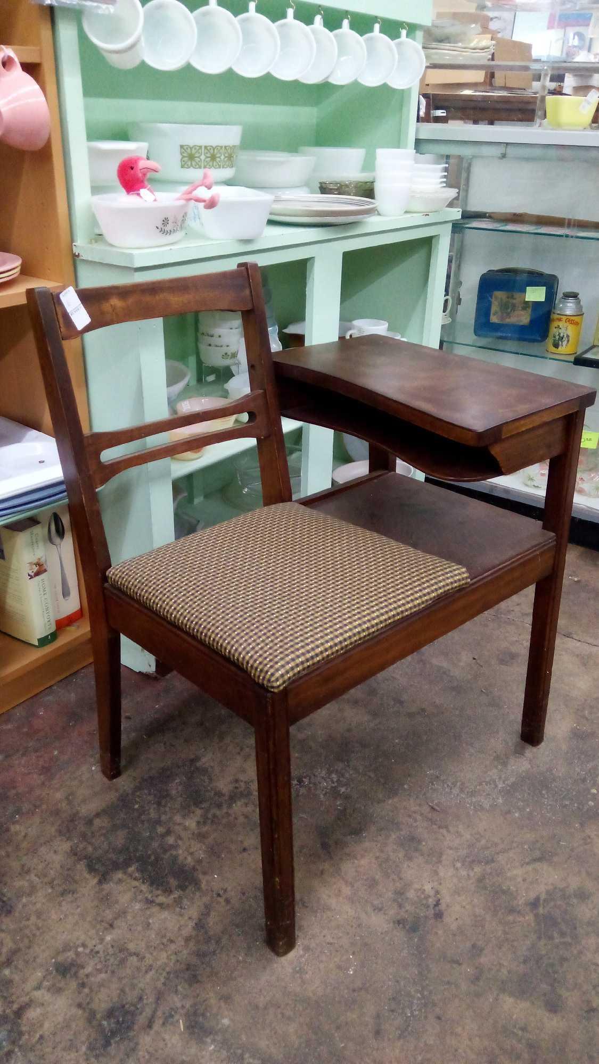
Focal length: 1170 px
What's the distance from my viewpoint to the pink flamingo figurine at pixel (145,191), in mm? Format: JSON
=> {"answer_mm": 2182}
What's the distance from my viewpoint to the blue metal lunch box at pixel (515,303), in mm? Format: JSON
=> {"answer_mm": 3259}
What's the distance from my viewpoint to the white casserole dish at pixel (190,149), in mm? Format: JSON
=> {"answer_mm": 2428}
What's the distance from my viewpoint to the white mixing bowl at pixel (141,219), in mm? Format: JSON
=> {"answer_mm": 2113}
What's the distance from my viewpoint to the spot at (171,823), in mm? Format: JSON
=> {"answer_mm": 2187}
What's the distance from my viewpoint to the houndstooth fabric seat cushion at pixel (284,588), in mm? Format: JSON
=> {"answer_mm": 1890}
